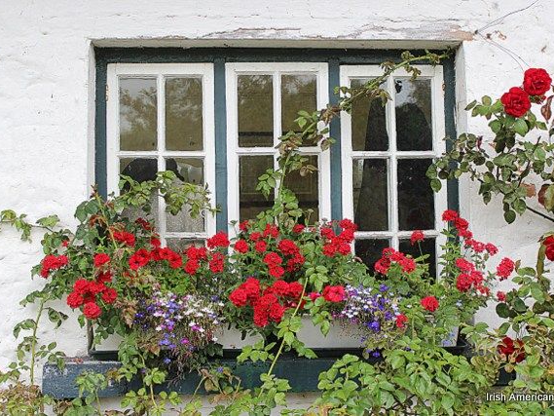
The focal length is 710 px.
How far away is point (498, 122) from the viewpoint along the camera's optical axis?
3.14 meters

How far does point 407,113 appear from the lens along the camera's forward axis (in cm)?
359

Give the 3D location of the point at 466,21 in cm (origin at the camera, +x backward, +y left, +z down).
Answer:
(-342, -92, -90)

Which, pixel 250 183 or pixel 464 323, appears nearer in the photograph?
pixel 464 323

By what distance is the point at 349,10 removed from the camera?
341 centimetres

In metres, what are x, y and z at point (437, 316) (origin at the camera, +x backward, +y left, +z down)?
(-3.06, -0.69, 0.47)

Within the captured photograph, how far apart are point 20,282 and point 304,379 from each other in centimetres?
135

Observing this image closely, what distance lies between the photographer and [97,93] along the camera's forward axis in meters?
3.46

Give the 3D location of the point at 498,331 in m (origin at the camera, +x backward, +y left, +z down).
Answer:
(-2.90, -0.91, 0.51)

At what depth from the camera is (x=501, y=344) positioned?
2.99m

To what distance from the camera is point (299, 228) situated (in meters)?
3.26

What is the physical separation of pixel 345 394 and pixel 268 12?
181 cm

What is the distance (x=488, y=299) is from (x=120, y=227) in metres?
1.67

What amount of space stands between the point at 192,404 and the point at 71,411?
1.75 feet

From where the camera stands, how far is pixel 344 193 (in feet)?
11.5

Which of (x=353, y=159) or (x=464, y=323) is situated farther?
(x=353, y=159)

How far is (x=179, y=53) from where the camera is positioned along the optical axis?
350cm

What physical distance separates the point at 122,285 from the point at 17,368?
2.07ft

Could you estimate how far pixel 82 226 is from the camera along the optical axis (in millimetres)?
3141

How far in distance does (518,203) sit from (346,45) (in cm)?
112
